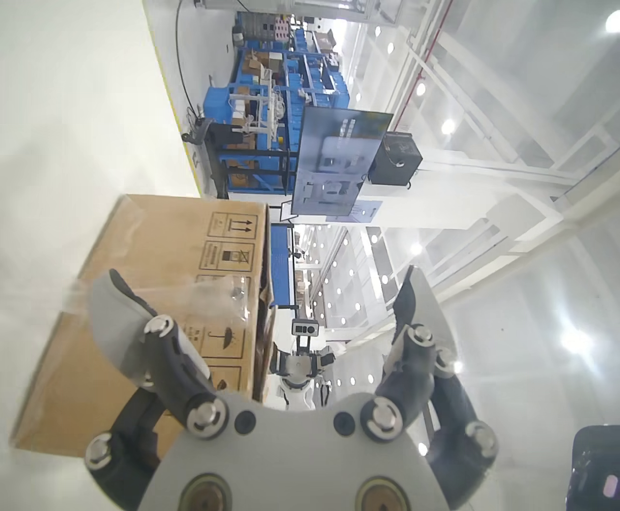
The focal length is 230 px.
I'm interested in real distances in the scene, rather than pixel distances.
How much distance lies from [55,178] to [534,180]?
5880 millimetres

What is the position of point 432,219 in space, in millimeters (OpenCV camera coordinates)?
(2392, -705, 4008)

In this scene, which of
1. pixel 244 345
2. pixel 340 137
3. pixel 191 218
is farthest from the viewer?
pixel 340 137

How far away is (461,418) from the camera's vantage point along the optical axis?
0.068 m

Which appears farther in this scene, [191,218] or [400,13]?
[400,13]

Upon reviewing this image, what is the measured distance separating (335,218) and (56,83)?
3704mm

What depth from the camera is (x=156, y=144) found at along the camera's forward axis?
12.07 inches

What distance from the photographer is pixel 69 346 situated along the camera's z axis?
6.48 inches

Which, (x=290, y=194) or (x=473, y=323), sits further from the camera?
(x=473, y=323)

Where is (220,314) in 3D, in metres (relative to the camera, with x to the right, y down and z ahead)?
(-0.062, 0.045, 0.190)

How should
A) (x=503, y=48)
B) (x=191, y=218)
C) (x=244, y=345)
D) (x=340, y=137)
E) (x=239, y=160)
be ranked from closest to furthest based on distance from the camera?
(x=244, y=345) → (x=191, y=218) → (x=340, y=137) → (x=239, y=160) → (x=503, y=48)

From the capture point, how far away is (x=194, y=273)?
20.8 centimetres

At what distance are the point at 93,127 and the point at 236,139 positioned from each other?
248.8 centimetres

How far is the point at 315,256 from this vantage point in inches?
262.31

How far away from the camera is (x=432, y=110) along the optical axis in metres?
4.684

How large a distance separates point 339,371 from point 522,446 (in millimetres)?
4722

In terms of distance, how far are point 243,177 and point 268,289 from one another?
10.458ft

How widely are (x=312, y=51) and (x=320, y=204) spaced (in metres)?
3.852

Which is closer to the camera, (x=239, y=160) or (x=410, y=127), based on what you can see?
(x=239, y=160)

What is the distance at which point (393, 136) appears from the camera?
3509 millimetres

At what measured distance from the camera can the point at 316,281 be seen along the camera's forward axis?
6.752 m

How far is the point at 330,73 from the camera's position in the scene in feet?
12.856

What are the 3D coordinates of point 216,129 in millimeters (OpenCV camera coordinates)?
(-770, -1253, 2192)
